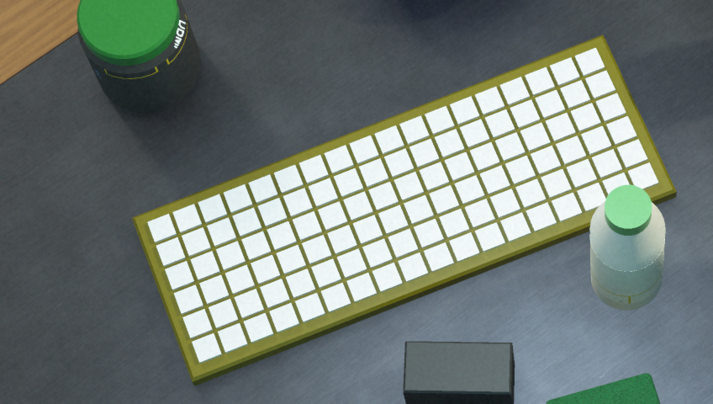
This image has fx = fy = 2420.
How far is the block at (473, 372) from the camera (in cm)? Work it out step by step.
True size ~ 7.3 cm
Edges: (404, 372), (514, 372)
Apparent size = 514 - 404 = 110 px
Depth = focal length * true size / apparent size = 2420 * 7.3 / 110 = 160.6 cm
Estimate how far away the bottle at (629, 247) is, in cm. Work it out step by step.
True size ~ 4.7 cm
Edges: (590, 247), (663, 247)
Apparent size = 663 - 590 = 73 px
Depth = focal length * true size / apparent size = 2420 * 4.7 / 73 = 155.8 cm
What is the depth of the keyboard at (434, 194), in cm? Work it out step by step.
True size ~ 35.7 cm
Edges: (163, 301), (640, 114)
Apparent size = sqrt((640 - 163)**2 + (301 - 114)**2) = 512 px
Depth = focal length * true size / apparent size = 2420 * 35.7 / 512 = 168.7 cm
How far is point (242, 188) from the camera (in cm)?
169.3
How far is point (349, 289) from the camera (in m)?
1.662
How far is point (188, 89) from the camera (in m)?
1.732
